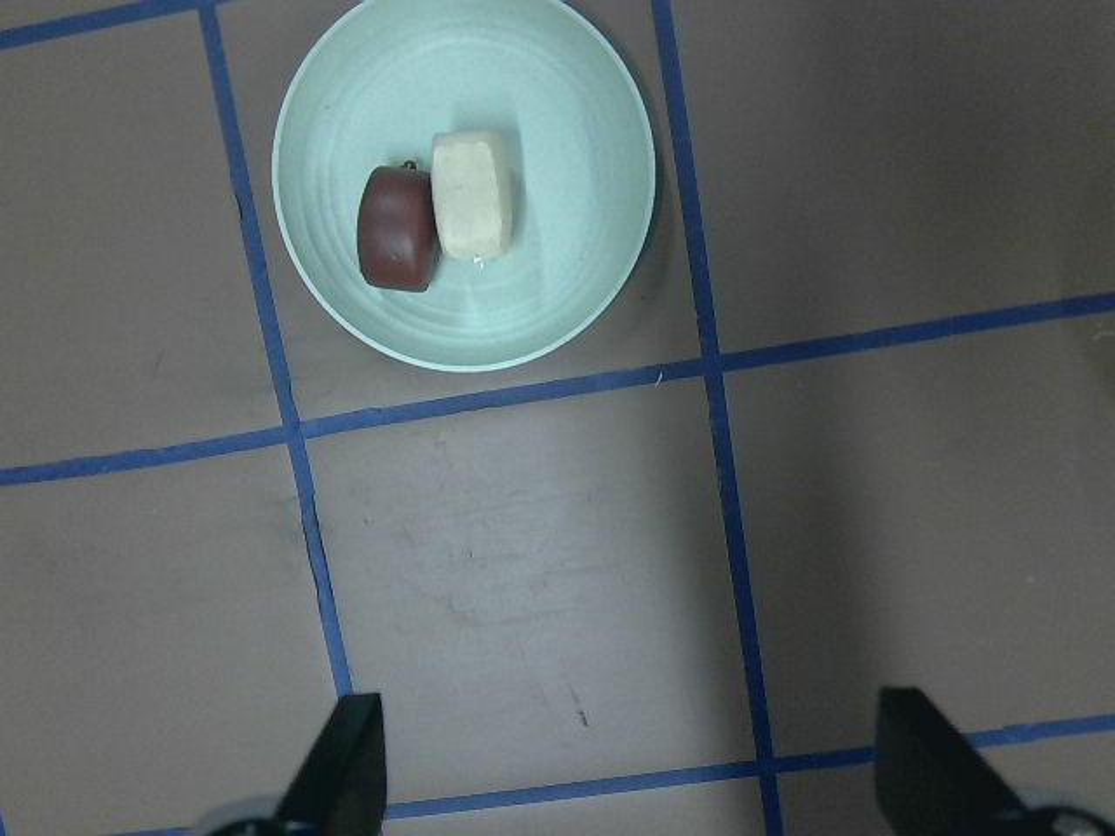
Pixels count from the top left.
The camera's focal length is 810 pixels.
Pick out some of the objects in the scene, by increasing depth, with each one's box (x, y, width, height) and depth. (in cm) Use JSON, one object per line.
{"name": "white rectangular block", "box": [430, 131, 82, 129], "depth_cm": 39.4}
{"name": "light green plate", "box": [272, 0, 383, 371], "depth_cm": 43.1}

